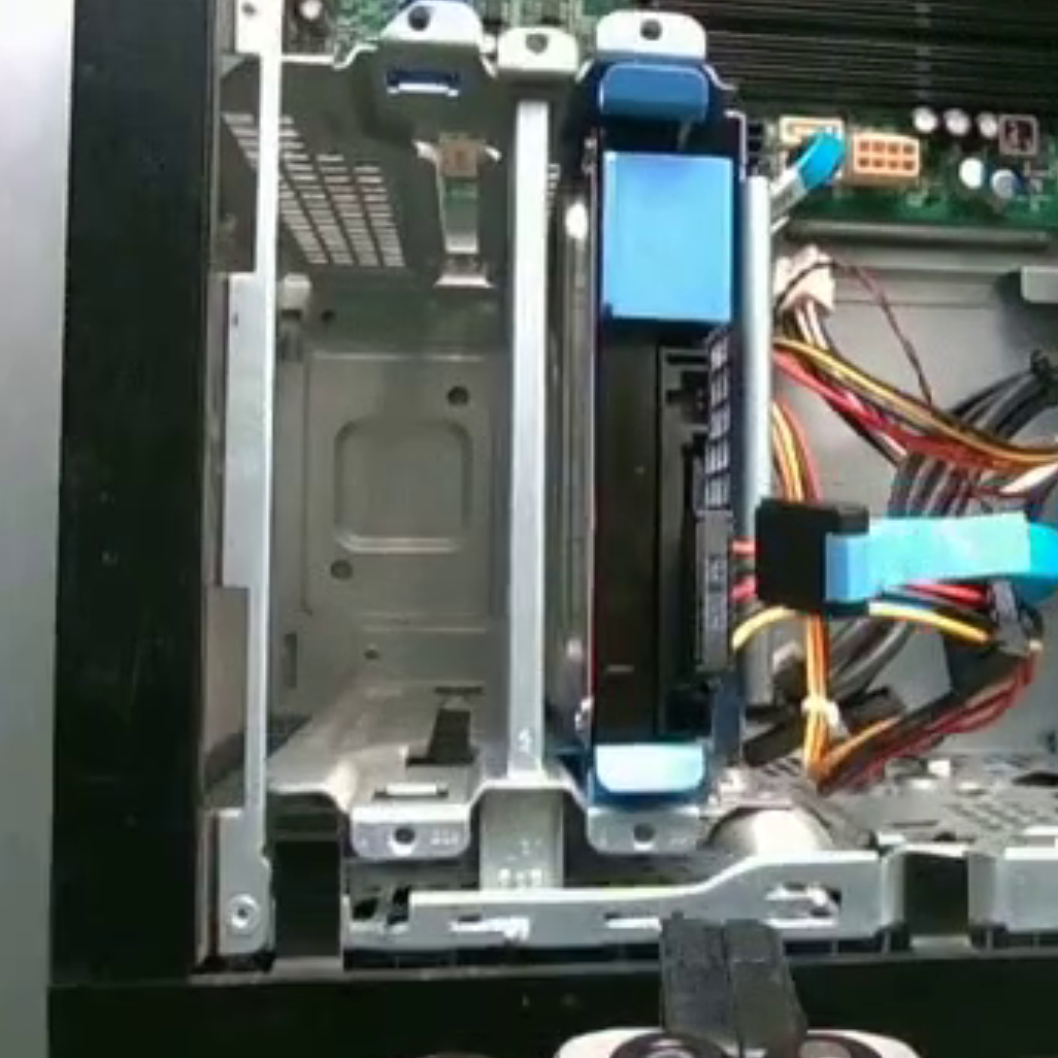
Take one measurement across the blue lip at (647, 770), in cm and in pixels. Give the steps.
Actual size ~ 1.7 cm
Endpoints: (591, 772), (706, 768)
Apparent size = sqrt((706 - 591)**2 + (772 - 768)**2) = 115 px
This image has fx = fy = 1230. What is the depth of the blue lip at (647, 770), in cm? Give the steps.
Distance from the camera = focal length * actual size / apparent size = 1230 * 1.7 / 115 = 18.2 cm
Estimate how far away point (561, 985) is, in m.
0.17
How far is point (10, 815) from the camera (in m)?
0.33
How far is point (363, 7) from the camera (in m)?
0.33
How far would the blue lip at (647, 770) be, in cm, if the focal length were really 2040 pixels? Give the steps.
Distance from the camera = focal length * actual size / apparent size = 2040 * 1.7 / 115 = 30.2 cm
